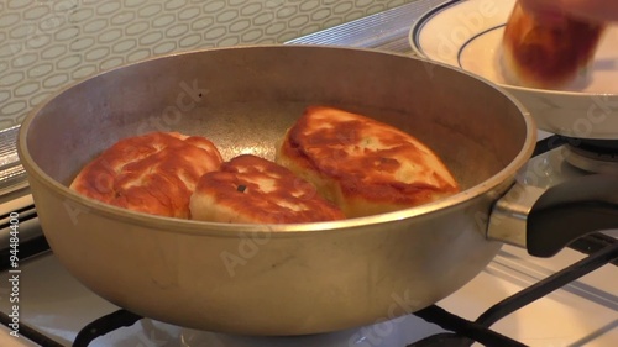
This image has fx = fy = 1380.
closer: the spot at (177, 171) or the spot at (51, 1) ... The spot at (177, 171).
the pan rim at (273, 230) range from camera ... 0.68 m.
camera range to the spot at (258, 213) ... 0.75 m.
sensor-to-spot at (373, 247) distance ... 0.70 m.
